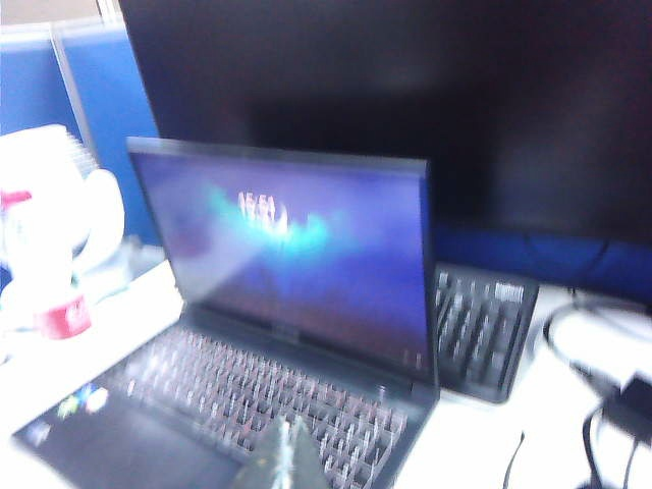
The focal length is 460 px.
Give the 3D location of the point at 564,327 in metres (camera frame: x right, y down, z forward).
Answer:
(0.276, 0.100, 0.551)

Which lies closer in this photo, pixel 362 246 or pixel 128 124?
pixel 362 246

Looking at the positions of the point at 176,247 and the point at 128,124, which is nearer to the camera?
the point at 176,247

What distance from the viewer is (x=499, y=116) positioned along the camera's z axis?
1.435 ft

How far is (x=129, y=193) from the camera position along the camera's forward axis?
42.18 inches

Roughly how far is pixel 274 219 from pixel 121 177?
0.740 meters

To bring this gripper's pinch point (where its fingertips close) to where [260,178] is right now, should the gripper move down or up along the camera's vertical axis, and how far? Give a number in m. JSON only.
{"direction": "up", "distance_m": 0.098}

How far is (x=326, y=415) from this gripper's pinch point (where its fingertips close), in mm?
371

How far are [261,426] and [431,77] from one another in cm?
37.0

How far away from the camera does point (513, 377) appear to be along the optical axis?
464mm

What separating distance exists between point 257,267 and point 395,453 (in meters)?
0.230

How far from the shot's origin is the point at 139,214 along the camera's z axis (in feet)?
3.589

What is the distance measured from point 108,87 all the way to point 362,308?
2.654 feet

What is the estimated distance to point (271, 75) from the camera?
0.534m

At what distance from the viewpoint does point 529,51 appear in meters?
0.399

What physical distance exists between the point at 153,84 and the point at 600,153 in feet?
1.785

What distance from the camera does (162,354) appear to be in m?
0.553

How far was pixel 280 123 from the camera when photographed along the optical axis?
560 mm

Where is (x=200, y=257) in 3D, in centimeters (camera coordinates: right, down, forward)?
(-15.7, 1.7, 55.1)

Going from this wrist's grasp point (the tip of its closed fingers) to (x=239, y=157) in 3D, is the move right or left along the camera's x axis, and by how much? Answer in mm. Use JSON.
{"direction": "left", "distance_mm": 78}

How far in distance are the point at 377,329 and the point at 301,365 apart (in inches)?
4.39

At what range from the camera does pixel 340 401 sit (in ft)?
1.498

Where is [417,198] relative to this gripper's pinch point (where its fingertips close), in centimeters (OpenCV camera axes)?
(7.4, -7.1, 25.7)

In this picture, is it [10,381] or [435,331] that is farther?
[10,381]

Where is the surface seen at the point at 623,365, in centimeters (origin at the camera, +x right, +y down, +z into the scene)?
(30.5, 12.8, 48.5)

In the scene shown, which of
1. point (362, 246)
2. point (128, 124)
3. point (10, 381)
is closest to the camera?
point (362, 246)

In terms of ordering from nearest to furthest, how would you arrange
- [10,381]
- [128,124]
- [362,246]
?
[362,246]
[10,381]
[128,124]
